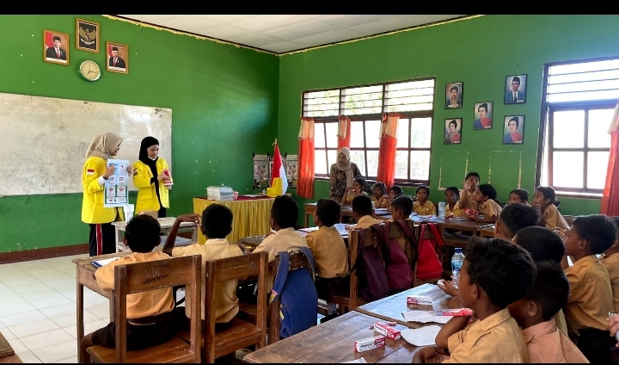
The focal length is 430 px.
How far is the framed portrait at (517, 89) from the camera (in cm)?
532.8
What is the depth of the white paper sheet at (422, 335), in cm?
153.0
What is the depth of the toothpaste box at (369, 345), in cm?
141.9
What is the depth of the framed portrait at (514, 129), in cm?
535.9
